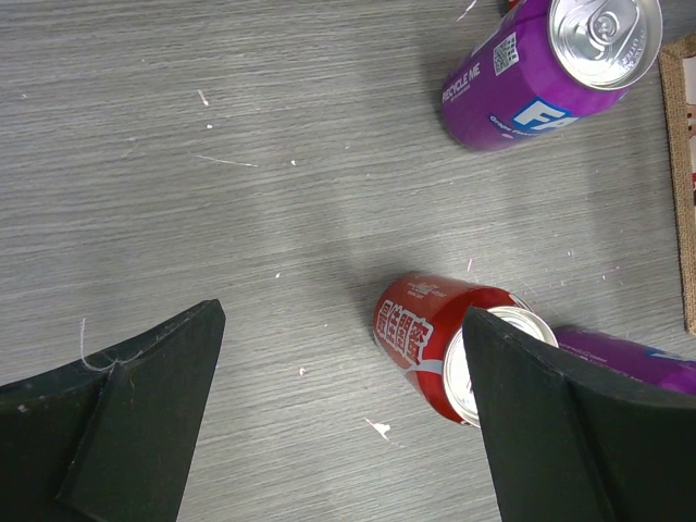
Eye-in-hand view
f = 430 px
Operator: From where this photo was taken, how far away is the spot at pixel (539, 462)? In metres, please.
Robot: Its depth is about 0.090m.
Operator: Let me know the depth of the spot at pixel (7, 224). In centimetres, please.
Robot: I'd estimate 24.8cm.
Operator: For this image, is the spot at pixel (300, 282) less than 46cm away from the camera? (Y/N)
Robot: Y
